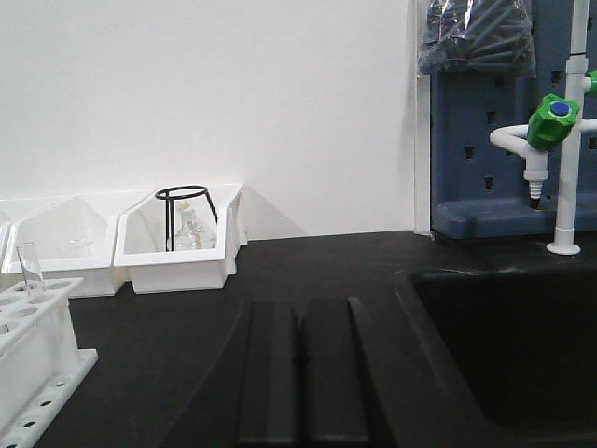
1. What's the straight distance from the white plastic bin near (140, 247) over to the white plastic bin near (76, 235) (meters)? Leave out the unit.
0.191
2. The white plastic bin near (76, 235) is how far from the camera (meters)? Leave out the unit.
0.824
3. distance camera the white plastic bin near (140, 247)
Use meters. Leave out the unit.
0.710
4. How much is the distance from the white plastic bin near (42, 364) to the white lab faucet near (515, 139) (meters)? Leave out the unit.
0.573
